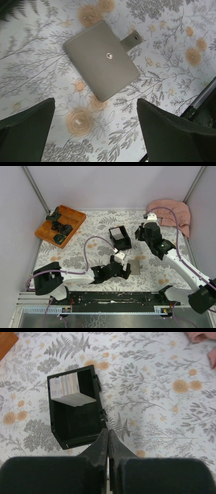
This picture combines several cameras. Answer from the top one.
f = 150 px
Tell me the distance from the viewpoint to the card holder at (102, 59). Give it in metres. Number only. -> 0.213
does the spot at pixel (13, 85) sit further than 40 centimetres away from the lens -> no
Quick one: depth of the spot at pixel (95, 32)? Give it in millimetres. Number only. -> 213
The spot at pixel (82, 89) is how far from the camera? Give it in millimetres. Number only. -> 219
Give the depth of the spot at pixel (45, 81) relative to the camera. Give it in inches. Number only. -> 8.0
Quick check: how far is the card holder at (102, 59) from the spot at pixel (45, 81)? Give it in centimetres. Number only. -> 8.7
